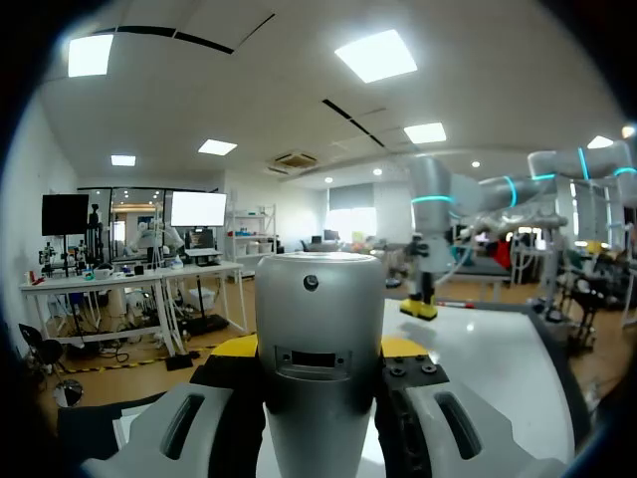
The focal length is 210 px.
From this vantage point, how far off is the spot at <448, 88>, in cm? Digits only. 153.8
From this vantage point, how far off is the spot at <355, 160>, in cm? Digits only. 420.5
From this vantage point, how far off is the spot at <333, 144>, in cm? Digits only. 350.8
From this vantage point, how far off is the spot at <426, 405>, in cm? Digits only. 4.3
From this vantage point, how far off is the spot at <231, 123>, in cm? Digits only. 246.5
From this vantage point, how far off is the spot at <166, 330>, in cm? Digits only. 130.0
